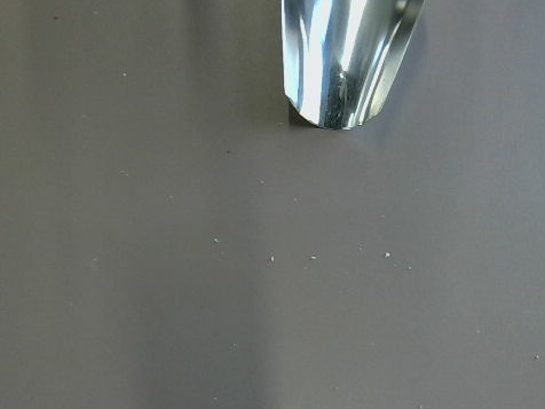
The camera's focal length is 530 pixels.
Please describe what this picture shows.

A shiny, curved metal piece resembling a scoop extends from the top edge over a plain dark grey surface scattered with tiny pale specks.

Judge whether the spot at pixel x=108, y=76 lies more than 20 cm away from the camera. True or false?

True.

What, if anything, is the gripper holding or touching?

No gripper fingers are clearly visible, so it cannot be determined whether the shiny metal piece at the top edge is held by the gripper or is part of it.

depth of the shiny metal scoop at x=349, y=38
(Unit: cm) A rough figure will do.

37 cm.

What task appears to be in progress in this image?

The task is unclear, although it may involve collecting or clearing the small crumbs scattered on the surface.

